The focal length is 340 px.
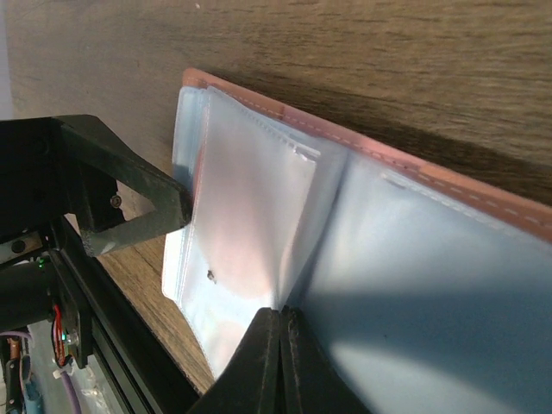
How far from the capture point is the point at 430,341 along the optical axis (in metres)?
0.071

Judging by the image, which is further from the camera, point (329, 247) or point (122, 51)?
point (122, 51)

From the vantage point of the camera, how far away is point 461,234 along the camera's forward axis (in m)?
0.065

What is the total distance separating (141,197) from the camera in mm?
187

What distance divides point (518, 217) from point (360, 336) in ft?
0.147

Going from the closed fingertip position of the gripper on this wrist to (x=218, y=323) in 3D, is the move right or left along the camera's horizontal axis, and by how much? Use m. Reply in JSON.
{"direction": "left", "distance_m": 0.023}

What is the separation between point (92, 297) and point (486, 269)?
0.977 feet

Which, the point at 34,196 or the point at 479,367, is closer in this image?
the point at 479,367

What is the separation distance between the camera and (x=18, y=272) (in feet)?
1.056

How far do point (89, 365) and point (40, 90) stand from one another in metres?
0.272

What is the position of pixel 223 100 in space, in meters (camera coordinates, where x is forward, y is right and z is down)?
(0.109, -0.016, -0.035)

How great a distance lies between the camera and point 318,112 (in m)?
0.093

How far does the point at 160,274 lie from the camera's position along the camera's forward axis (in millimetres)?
180

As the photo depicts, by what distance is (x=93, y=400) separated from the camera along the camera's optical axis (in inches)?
11.72

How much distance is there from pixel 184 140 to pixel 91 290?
22.1cm

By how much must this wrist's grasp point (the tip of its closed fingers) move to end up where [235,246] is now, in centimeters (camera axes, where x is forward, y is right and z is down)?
(1.5, -1.4, -2.2)

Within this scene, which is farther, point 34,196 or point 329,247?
point 34,196

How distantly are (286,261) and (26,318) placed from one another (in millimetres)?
351

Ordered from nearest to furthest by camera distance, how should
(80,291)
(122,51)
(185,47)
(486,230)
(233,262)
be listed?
(486,230) < (233,262) < (185,47) < (122,51) < (80,291)

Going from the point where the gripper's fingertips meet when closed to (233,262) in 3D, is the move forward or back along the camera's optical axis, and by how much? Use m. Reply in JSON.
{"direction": "forward", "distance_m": 0.018}

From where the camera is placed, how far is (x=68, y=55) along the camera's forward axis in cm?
25.5

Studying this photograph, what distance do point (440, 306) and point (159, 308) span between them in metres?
0.158

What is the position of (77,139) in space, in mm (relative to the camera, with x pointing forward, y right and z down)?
(139, -82, -28)

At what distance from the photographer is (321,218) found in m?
0.086

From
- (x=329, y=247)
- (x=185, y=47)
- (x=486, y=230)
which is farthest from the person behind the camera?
(x=185, y=47)

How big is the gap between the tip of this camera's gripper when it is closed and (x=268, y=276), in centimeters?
1.5

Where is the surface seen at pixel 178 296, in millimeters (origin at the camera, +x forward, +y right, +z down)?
(152, -43, 40)
